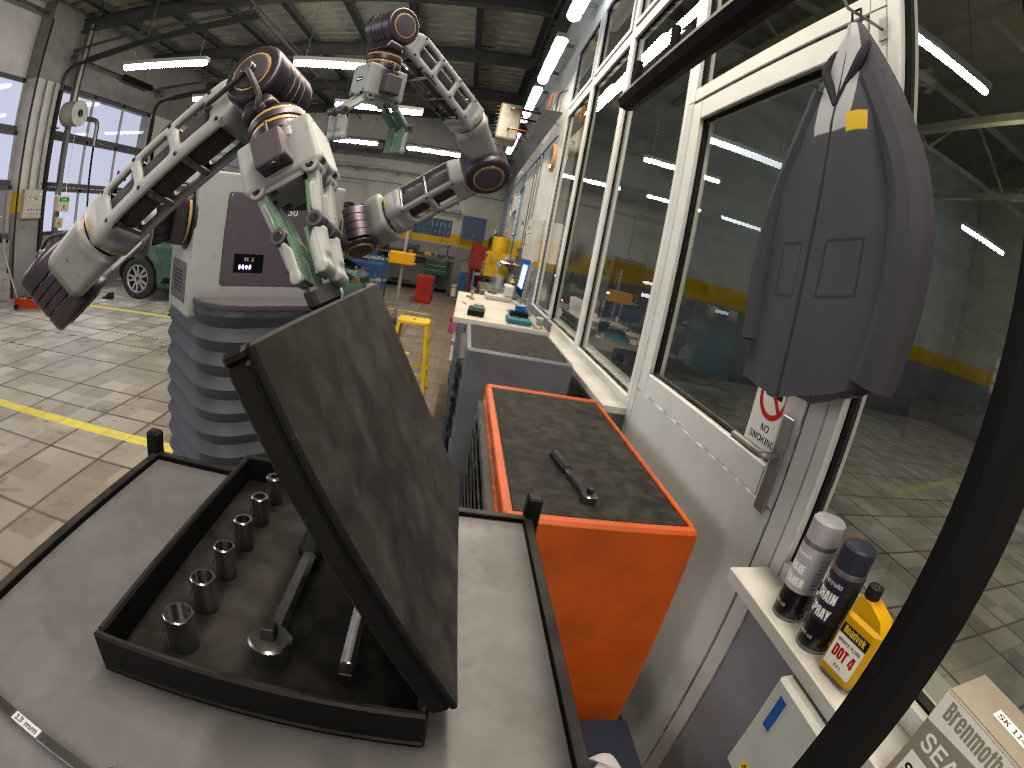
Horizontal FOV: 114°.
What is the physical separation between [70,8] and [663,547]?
30.772ft

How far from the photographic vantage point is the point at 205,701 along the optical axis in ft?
1.00

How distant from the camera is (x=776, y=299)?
35.80 inches

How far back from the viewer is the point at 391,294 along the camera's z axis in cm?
1096.7

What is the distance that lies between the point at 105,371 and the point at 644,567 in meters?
4.35

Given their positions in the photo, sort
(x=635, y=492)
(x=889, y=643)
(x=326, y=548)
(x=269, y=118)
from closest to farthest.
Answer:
(x=889, y=643), (x=326, y=548), (x=269, y=118), (x=635, y=492)

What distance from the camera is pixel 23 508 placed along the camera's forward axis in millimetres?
1582

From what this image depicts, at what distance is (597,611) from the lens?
1117 mm

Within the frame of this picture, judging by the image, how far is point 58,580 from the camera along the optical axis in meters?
0.36

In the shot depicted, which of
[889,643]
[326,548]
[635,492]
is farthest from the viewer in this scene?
[635,492]

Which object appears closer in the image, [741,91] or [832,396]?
[832,396]

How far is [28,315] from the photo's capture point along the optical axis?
4315mm

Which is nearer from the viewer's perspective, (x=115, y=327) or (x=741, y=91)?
(x=741, y=91)

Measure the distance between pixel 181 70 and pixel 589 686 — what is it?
38.946 ft

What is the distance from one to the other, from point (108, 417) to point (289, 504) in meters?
3.12

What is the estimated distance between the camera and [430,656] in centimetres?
31.3

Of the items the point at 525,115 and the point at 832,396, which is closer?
the point at 832,396

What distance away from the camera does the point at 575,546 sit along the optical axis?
1.06 m

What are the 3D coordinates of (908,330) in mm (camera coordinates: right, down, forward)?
(573, -77, 592)

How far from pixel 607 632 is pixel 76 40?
31.057ft

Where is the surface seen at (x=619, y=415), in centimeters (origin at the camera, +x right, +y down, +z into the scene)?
(43.6, 12.8, 206.5)

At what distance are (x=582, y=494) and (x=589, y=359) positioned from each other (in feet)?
5.13

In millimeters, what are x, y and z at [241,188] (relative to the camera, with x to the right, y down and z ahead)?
(-533, -385, 873)
